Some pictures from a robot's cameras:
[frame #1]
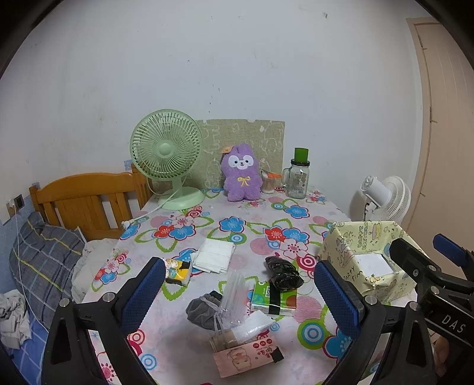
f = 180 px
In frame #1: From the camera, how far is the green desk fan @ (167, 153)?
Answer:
465 mm
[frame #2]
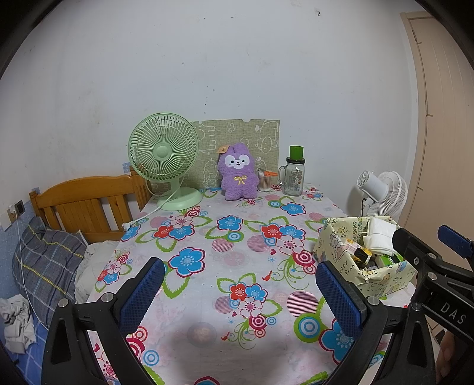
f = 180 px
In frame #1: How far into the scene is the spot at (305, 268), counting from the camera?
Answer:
353 mm
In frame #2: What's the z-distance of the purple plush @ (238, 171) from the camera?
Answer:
645 mm
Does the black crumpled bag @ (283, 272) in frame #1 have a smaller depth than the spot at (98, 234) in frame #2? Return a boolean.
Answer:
true
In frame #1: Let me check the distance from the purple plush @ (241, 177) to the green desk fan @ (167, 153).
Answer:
271 mm
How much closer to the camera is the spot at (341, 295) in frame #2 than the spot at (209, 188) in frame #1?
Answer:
685 mm
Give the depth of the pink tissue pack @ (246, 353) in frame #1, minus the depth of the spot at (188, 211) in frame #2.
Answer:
-405 mm
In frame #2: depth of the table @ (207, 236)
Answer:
467 mm
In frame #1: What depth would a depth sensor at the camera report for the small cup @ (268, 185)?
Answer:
704 mm
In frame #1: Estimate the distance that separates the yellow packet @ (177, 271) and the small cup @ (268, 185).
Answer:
495 mm
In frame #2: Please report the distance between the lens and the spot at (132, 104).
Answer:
572 mm
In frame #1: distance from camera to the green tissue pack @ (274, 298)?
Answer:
264 mm
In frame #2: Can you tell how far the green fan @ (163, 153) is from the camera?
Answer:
471 mm
